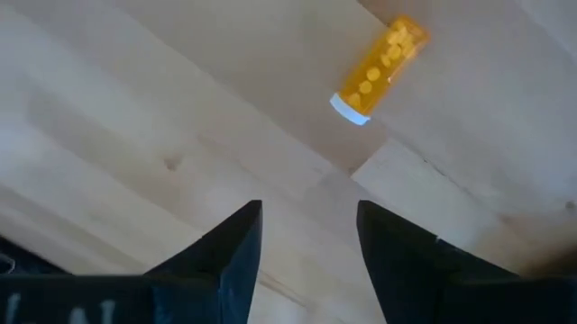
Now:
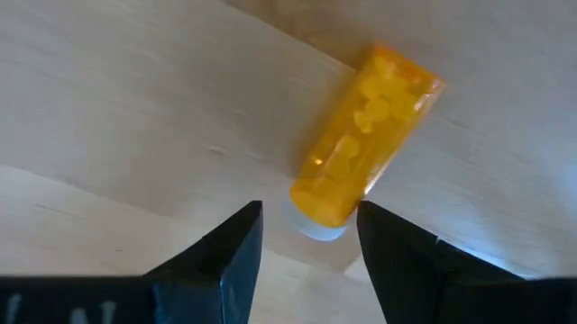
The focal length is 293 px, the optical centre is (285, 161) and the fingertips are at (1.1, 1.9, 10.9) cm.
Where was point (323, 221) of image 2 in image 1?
[353, 109]
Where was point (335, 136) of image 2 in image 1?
[367, 67]
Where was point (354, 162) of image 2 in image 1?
[376, 83]
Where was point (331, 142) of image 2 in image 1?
[364, 71]
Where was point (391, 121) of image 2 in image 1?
[401, 58]
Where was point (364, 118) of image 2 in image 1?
[386, 57]
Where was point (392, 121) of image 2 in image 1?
[402, 58]
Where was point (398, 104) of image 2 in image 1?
[406, 49]
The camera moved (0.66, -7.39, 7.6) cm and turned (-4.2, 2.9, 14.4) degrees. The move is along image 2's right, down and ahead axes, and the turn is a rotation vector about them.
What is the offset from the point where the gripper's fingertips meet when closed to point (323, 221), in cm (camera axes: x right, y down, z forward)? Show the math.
In image 1: (353, 109)
Lens distortion: small
Without the rotation = (353, 109) rotated by (4.2, -2.9, -14.4) degrees = (321, 74)
Disparity in y = 74 - 221 = -147 px
Pixels from centre = 74 - 161 = -87 px
Depth = (focal length × move down - pixels from centre × move ahead) / disparity = (293 × (-7.39) - (-87) × 7.6) / (-147) = (-2165.27 - (-661.2)) / (-147) = -1504.07 / (-147) = 10.2 cm
Right of the camera = (x - centre x) × depth / focal length = (323 - 285) × 10.2 / 293 = 1.3 cm
Down from the camera = (y - centre y) × depth / focal length = (221 - 161) × 10.2 / 293 = 2.1 cm
Offset = (right, down, depth) - fingertips = (1.3, 2.1, 10.2) - (1.1, 1.9, 10.9) = (0.2, 0.2, -0.7) cm
Is that point where the fingertips would close? yes
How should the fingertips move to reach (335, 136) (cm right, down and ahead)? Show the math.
In image 1: (367, 67)
Lens distortion: small
Without the rotation = (367, 67) rotated by (4.2, -2.9, -14.4) degrees = (325, 28)
Disparity in y = 28 - 136 = -108 px
Pixels from centre = 28 - 161 = -133 px
Depth = (focal length × move down - pixels from centre × move ahead) / disparity = (293 × (-7.39) - (-133) × 7.6) / (-108) = (-2165.27 - (-1010.8)) / (-108) = -1154.47 / (-108) = 10.7 cm
Right of the camera = (x - centre x) × depth / focal length = (335 - 285) × 10.7 / 293 = 1.8 cm
Down from the camera = (y - centre y) × depth / focal length = (136 - 161) × 10.7 / 293 = -0.9 cm
Offset = (right, down, depth) - fingertips = (1.8, -0.9, 10.7) - (1.1, 1.9, 10.9) = (0.7, -2.8, -0.2) cm
Is that point where the fingertips would close? no
